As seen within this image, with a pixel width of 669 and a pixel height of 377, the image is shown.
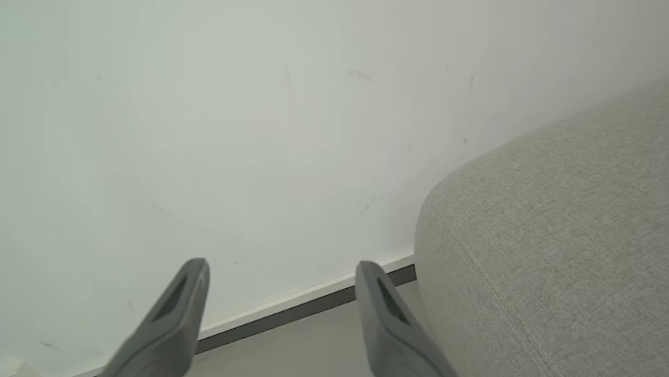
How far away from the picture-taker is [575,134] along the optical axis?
1.308 ft

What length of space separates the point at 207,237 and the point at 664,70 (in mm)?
849

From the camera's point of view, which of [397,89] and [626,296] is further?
[397,89]

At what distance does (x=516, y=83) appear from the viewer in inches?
26.71

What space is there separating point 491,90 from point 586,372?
0.540 metres

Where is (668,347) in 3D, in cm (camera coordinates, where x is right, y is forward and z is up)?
(17.9, 20.3, -8.4)

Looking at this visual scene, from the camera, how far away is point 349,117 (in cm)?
66.7

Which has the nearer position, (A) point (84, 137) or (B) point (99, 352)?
(A) point (84, 137)

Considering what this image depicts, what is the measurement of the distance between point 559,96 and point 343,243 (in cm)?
44.9

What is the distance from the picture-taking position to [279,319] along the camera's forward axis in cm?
82.5

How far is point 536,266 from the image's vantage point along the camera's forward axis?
0.294 meters

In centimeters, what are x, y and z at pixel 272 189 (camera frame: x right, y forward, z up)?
(-11.7, 70.3, -0.2)

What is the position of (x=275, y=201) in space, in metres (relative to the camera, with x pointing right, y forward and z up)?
(-0.115, 0.712, -0.024)

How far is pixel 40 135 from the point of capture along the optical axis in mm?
613

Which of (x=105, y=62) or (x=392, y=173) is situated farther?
(x=392, y=173)

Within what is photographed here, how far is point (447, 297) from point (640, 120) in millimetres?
230

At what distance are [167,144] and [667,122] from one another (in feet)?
2.120

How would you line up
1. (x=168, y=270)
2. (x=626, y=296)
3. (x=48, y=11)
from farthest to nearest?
(x=168, y=270) → (x=48, y=11) → (x=626, y=296)

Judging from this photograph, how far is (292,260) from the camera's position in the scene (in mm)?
770

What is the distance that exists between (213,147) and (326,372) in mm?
471

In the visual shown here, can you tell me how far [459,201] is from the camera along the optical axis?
411 mm

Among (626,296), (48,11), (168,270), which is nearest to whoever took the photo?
(626,296)

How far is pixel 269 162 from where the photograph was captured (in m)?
0.680
